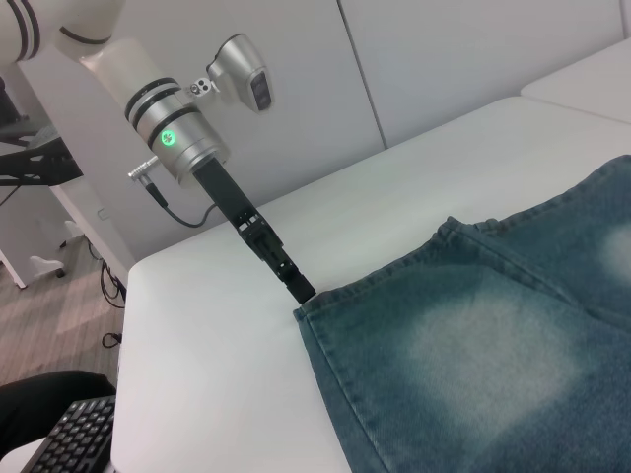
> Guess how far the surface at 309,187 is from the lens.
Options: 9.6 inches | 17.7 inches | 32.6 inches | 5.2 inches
32.6 inches
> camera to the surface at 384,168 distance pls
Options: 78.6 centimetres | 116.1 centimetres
78.6 centimetres
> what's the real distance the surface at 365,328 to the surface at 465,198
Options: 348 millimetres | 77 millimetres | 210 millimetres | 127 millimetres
210 millimetres
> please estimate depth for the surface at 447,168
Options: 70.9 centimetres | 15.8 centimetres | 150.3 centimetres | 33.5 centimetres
70.9 centimetres
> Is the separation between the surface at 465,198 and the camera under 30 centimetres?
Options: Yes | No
No
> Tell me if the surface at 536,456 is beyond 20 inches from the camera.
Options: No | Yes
No
